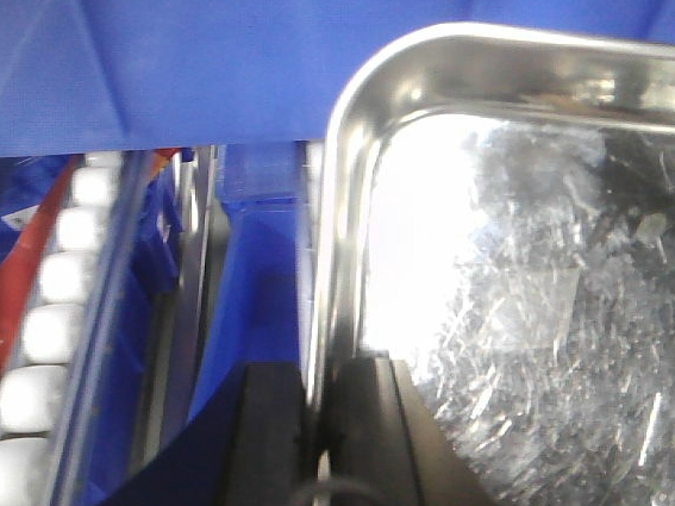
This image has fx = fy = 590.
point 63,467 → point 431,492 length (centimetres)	22.7
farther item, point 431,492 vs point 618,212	point 618,212
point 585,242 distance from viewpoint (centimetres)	14.8
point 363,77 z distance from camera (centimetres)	13.0
